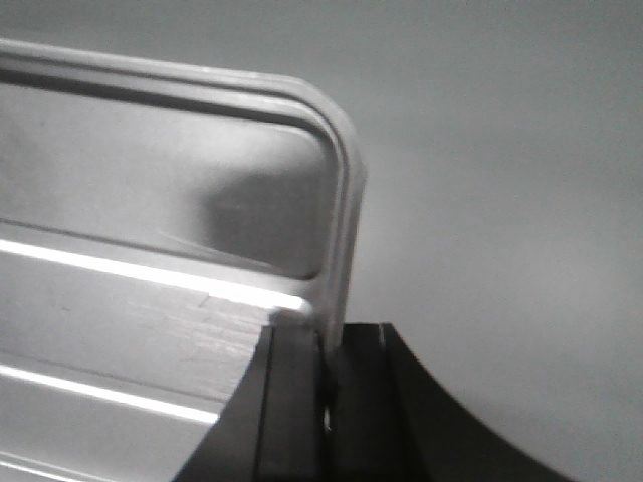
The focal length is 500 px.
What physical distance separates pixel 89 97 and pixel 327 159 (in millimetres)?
62

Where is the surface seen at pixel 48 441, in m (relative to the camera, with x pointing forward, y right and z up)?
(0.161, -0.087, -0.070)

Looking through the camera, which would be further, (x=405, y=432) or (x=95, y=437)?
(x=95, y=437)

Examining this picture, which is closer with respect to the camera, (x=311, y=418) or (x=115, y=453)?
(x=311, y=418)

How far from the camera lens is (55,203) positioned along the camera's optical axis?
0.451ft

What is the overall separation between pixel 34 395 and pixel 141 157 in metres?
0.09

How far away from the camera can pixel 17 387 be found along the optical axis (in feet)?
0.51

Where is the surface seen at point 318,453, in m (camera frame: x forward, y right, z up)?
(0.075, 0.000, -0.035)

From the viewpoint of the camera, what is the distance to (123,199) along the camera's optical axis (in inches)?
5.30

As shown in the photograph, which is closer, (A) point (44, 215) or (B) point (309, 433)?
(B) point (309, 433)

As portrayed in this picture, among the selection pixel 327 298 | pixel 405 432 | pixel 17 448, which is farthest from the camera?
pixel 17 448

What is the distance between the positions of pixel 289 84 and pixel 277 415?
0.221ft

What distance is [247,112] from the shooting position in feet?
0.38

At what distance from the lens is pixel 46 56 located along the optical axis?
0.385 feet

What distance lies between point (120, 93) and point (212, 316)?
0.06m

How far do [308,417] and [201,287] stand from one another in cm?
6.4

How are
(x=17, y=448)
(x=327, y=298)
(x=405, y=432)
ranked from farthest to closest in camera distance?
1. (x=17, y=448)
2. (x=327, y=298)
3. (x=405, y=432)

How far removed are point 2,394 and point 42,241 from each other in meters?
0.06

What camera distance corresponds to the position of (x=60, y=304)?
146 mm

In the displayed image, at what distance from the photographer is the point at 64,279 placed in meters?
0.14

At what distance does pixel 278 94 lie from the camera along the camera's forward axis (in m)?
0.11

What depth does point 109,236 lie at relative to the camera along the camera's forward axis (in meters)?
0.14

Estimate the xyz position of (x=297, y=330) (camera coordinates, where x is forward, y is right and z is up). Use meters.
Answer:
(0.109, -0.005, -0.023)
